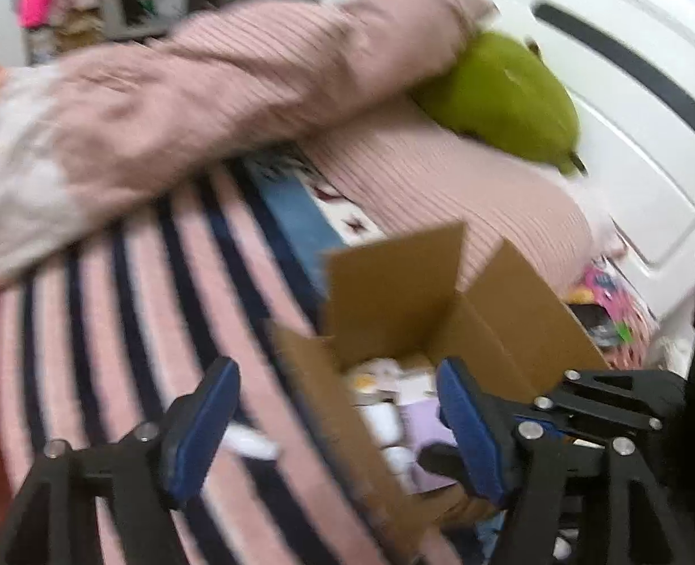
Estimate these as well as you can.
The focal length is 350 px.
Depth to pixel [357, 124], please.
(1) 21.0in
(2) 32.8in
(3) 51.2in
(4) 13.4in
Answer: 1
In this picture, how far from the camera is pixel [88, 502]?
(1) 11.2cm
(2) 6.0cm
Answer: 2
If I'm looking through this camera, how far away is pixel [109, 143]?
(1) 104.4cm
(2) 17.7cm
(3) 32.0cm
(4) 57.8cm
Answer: 3
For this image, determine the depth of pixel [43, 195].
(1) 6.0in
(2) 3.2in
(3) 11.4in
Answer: 3
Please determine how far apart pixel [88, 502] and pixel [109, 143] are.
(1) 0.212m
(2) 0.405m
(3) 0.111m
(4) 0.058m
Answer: 2
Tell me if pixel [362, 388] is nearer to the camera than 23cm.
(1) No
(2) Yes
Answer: 1
